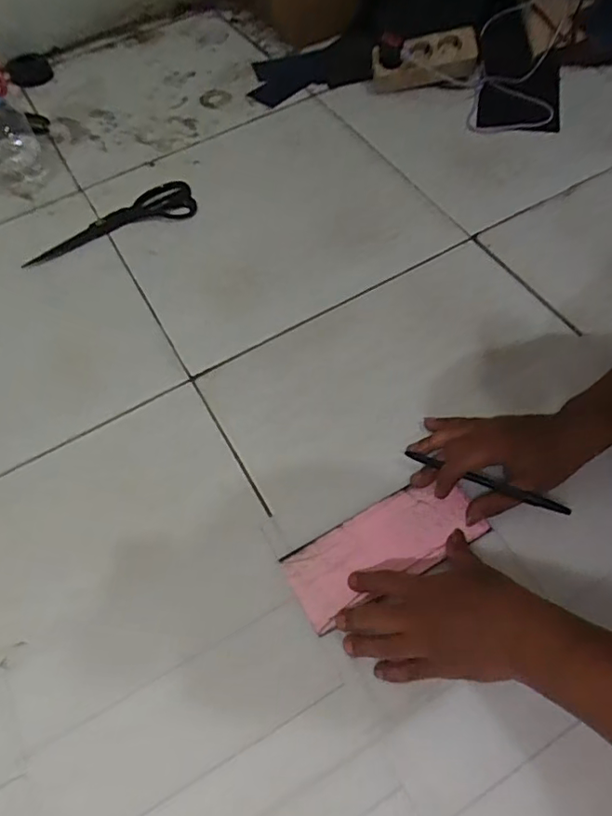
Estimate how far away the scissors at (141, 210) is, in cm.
77.2
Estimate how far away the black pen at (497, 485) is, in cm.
52.0
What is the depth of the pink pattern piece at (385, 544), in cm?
52.1
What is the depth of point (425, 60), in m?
0.878
